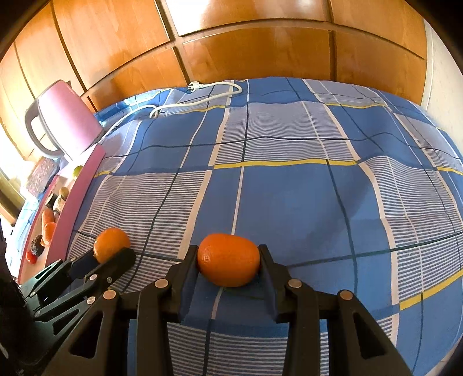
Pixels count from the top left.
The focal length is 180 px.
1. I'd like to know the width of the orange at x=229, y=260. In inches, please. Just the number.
1.4
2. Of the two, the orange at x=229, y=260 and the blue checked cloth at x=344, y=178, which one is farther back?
blue checked cloth
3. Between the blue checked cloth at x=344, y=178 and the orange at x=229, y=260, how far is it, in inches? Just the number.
5.4
